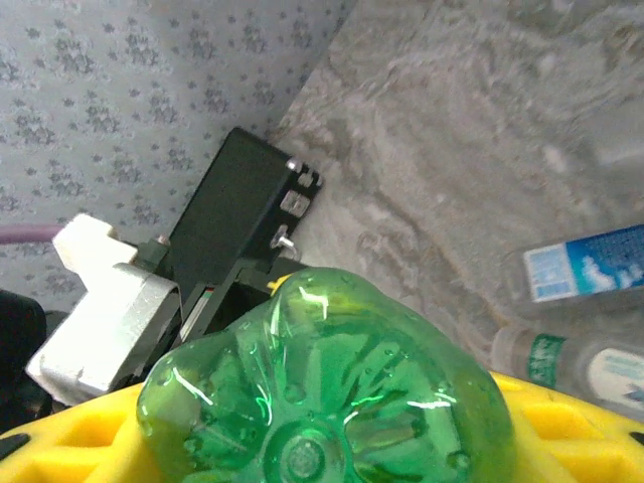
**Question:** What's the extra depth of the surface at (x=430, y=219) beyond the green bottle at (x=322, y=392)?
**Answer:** 36.5 centimetres

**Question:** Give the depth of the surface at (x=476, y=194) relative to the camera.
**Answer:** 40.4 centimetres

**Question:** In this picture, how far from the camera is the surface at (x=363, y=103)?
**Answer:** 55.7 centimetres

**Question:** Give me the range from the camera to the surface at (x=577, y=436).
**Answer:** 6.9 centimetres

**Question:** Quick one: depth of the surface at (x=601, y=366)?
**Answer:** 24.9 centimetres

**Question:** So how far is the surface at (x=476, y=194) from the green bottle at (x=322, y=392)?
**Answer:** 38.2 centimetres

